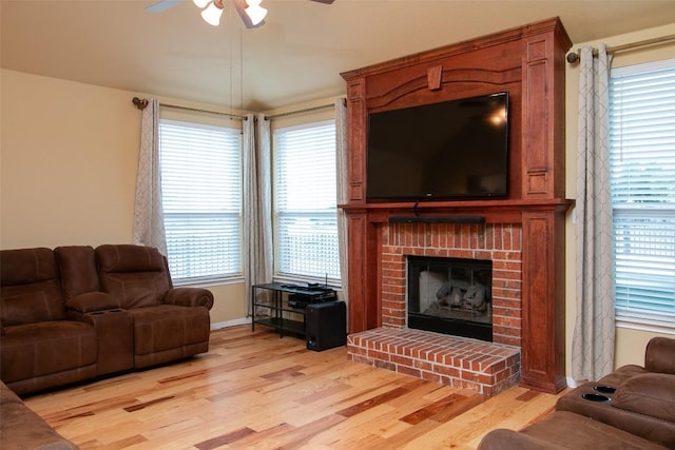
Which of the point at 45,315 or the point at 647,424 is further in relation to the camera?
the point at 45,315

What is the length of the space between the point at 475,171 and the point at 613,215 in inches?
40.9

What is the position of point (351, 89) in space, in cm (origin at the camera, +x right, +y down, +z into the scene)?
(14, -133, 495)

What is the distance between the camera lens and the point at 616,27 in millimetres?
3531

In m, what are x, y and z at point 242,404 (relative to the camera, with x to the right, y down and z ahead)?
(-0.66, 1.24, 3.51)

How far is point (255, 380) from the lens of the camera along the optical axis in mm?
4012

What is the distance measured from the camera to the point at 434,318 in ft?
15.0

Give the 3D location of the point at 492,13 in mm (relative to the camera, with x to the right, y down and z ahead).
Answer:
(1116, -1531, 3652)

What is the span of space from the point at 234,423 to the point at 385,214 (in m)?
2.30

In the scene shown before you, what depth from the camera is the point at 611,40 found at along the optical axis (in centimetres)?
366

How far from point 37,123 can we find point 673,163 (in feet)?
17.0

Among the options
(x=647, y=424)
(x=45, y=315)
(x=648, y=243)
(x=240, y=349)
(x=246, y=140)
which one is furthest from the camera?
(x=246, y=140)

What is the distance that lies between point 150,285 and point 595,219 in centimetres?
394

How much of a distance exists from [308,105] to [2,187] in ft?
10.2

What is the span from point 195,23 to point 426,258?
288 cm

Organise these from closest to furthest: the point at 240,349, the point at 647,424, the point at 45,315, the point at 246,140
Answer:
1. the point at 647,424
2. the point at 45,315
3. the point at 240,349
4. the point at 246,140

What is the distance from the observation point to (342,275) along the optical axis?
5.24m

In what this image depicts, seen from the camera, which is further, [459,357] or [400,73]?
[400,73]

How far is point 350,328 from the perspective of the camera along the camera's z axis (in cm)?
494

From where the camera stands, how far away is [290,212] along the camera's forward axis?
20.0ft

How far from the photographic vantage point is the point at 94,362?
3928 mm

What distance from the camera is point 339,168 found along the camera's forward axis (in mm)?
5258

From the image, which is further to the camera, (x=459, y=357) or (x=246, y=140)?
(x=246, y=140)
